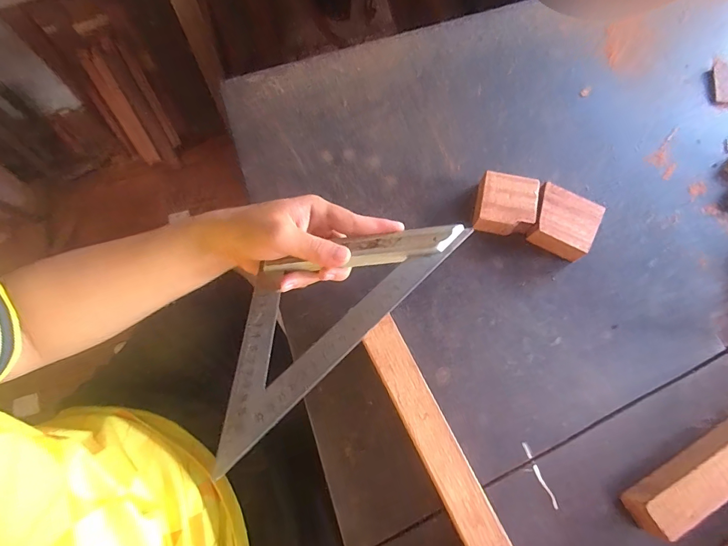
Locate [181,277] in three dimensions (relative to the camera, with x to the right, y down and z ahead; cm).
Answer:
(-17.4, 0.4, 37.9)

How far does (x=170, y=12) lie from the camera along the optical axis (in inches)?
45.96

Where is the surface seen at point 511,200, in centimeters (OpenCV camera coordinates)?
(14.8, -7.2, 39.7)

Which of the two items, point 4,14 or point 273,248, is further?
point 4,14

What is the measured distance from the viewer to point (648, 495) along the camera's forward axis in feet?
1.08

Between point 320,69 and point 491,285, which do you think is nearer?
point 491,285

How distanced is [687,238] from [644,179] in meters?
0.07

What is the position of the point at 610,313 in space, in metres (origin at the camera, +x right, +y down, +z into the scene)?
(0.242, 0.040, 0.390)

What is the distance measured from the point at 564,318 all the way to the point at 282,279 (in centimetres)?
27.3

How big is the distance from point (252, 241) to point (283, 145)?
0.15 m

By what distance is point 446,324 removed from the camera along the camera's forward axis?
15.33 inches

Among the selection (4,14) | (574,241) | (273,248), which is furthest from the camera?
(4,14)

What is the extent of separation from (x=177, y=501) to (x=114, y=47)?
114.5 centimetres

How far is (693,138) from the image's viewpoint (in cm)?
44.5

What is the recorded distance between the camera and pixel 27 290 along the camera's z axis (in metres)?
0.35

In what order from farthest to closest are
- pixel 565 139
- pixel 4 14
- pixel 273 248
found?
pixel 4 14
pixel 565 139
pixel 273 248

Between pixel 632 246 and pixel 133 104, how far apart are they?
135.4cm

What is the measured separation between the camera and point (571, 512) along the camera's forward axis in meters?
0.35

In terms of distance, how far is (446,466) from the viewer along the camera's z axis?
12.97 inches

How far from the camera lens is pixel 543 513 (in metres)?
0.35

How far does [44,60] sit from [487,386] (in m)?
1.53

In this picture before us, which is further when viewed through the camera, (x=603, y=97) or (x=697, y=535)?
(x=603, y=97)

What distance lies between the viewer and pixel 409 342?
389 mm
